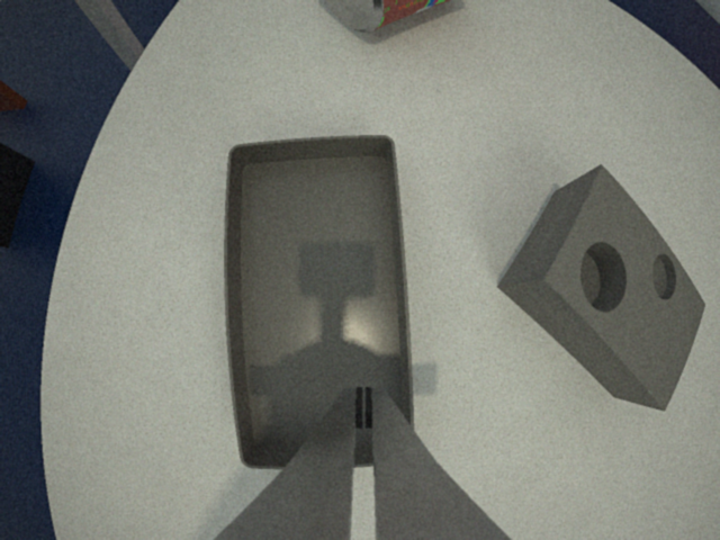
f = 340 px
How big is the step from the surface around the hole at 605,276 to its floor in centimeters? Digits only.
2.4
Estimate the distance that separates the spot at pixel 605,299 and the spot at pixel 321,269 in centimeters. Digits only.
16.9
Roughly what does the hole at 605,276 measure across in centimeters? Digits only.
3.7
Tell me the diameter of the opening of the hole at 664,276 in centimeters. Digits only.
2.9
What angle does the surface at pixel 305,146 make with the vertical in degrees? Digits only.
1
